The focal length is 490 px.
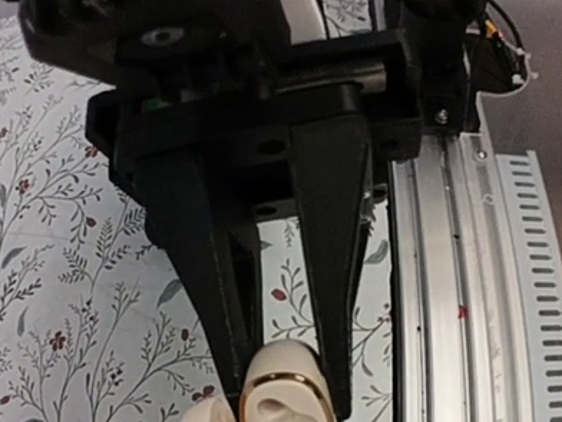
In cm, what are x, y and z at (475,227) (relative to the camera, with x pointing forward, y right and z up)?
(34.9, 14.6, -1.1)

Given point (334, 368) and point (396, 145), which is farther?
point (396, 145)

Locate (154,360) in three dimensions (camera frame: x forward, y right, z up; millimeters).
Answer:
(315, -87, -101)

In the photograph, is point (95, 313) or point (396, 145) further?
point (95, 313)

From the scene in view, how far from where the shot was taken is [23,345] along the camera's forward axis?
327 mm

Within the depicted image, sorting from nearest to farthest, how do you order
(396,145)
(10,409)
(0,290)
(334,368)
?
(334,368)
(396,145)
(10,409)
(0,290)

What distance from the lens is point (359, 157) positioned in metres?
0.12

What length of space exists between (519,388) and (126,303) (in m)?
0.28

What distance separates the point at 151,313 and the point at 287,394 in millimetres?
245

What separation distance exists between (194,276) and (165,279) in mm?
232

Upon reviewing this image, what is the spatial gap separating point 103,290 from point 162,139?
253 millimetres

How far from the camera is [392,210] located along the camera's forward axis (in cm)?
36.7

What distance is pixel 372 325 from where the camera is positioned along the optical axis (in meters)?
0.32

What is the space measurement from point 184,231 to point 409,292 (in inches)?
9.28

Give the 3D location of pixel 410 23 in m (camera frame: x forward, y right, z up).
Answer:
(0.397, 0.112, 0.165)

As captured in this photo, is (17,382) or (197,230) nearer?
(197,230)

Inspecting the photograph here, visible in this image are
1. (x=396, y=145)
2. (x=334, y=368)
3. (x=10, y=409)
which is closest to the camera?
(x=334, y=368)

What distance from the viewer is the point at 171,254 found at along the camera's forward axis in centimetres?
12.7

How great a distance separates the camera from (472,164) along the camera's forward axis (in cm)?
37.8

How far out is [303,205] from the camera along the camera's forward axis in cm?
12.2

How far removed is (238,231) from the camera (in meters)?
0.15

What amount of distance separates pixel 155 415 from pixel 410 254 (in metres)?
0.21

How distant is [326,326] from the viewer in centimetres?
12.1
